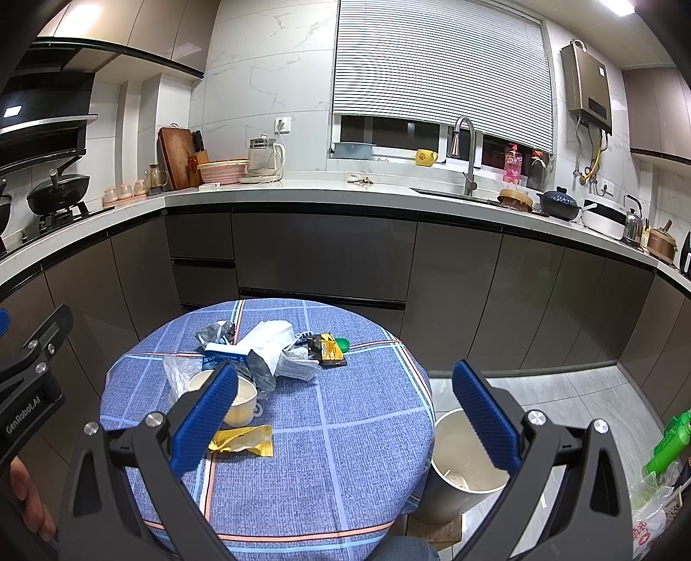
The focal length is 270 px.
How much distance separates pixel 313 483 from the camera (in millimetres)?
239

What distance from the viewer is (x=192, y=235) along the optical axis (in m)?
0.953

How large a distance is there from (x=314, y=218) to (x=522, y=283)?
0.850 metres

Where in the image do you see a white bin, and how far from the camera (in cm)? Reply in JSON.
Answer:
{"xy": [464, 471], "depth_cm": 45.8}

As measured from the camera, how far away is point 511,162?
1242 millimetres

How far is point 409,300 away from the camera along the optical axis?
38.82 inches

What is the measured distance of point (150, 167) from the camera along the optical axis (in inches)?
39.32

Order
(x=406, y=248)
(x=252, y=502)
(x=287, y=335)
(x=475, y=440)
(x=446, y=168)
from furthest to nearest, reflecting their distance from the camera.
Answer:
(x=446, y=168), (x=406, y=248), (x=475, y=440), (x=287, y=335), (x=252, y=502)

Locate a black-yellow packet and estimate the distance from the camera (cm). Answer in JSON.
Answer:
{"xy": [328, 350], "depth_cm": 43.7}

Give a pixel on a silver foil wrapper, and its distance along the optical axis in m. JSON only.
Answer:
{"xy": [214, 332], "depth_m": 0.426}

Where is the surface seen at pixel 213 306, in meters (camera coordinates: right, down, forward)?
(-0.318, 0.047, 0.576)

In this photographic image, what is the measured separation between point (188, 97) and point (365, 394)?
73.60 inches

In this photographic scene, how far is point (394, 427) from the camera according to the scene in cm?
31.8

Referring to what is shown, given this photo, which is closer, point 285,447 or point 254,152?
point 285,447

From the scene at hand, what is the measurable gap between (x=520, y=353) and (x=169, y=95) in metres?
2.349

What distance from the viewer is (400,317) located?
102.1cm

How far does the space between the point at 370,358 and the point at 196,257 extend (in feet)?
2.957

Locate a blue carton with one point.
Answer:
(225, 355)

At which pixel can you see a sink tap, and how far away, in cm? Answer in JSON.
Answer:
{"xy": [471, 159], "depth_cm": 117.2}

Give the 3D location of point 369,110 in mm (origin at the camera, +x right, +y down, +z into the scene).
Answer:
(123, -981, 1240)

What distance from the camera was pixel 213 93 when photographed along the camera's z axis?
3.770ft

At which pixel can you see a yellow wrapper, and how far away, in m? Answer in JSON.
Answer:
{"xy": [242, 440], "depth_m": 0.262}

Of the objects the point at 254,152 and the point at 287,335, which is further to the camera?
the point at 254,152
